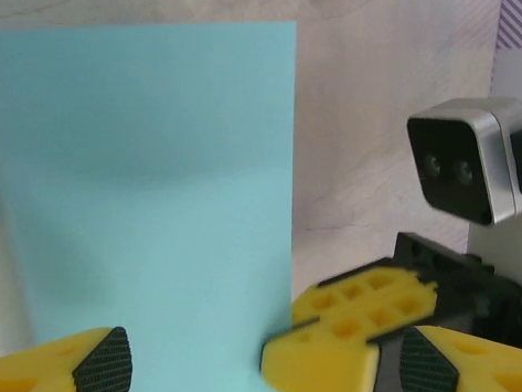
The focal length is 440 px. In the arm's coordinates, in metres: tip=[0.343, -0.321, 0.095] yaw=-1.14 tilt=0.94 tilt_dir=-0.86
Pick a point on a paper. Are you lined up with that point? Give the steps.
Paper: pixel (138, 141)
Going straight down, the gripper lands at: (127, 287)
Offset right in the picture ≈ 0.004 m
Offset up in the picture ≈ 0.041 m
Picture right, in the arm's axes = (cos(yaw), sin(yaw)) = (cos(-1.14), sin(-1.14)) = (0.418, -0.909)
Picture up, in the arm's axes = (-sin(yaw), cos(yaw)) = (0.909, 0.418)
Move = offset right * picture right + offset up * picture up = 0.004 * (0.418, -0.909) + 0.041 * (0.909, 0.418) = (0.039, 0.014) m
Target = tip + move = (0.343, -0.321) + (0.039, 0.014) = (0.382, -0.307) m
Distance to move = sqrt(0.039^2 + 0.014^2) = 0.041 m
Lined up (within 0.02 m)? 0.041 >= 0.02, so no
